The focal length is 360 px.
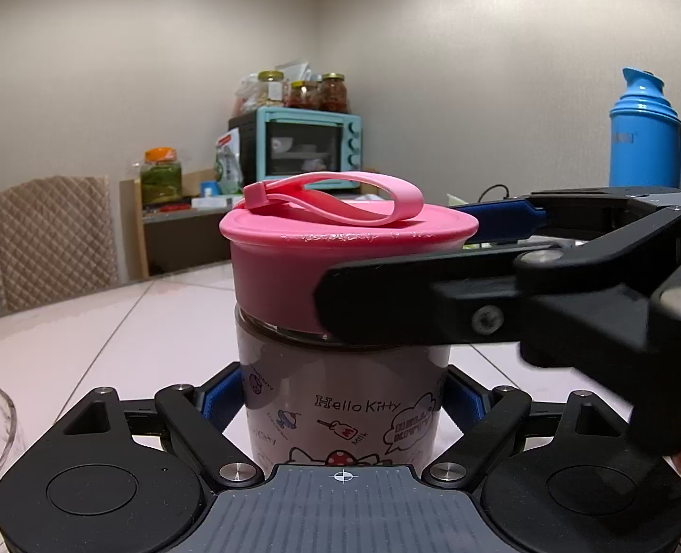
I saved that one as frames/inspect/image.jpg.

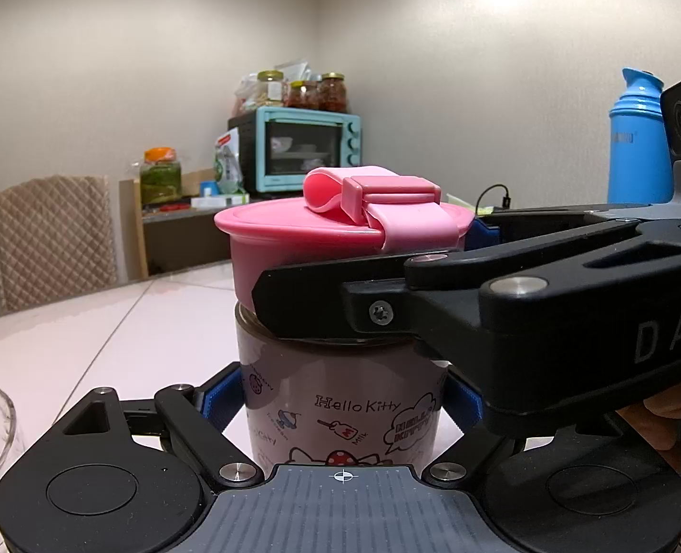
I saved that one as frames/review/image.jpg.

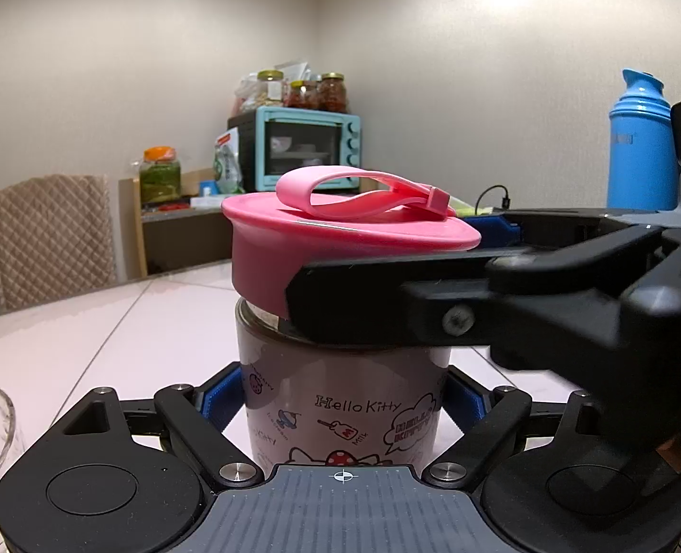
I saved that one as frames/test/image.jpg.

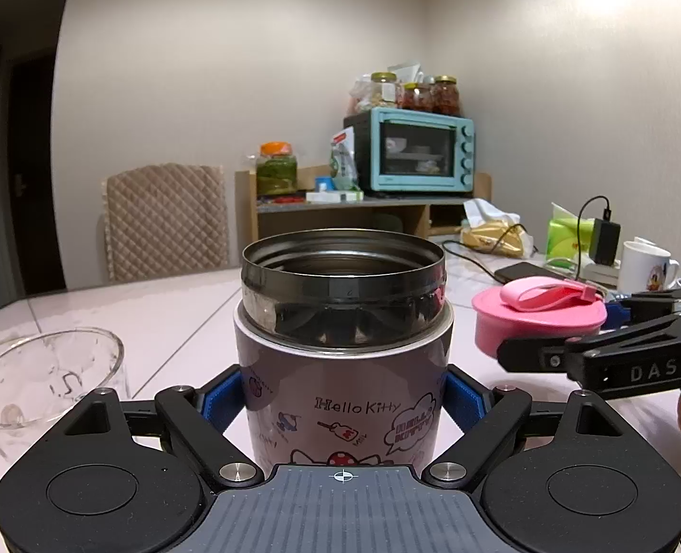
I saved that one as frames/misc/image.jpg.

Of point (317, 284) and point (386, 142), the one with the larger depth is point (386, 142).
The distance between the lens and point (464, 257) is 61.3 cm.
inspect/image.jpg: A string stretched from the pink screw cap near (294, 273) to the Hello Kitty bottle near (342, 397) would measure 3.8 cm.
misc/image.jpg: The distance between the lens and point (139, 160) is 109.7 cm.
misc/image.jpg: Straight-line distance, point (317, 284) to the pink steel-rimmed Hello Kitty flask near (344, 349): 1.9 cm.
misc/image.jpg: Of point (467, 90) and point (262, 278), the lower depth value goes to point (262, 278).
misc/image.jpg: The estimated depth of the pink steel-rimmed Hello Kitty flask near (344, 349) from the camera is 9.7 cm.
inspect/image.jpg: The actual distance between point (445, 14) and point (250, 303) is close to 129.5 cm.
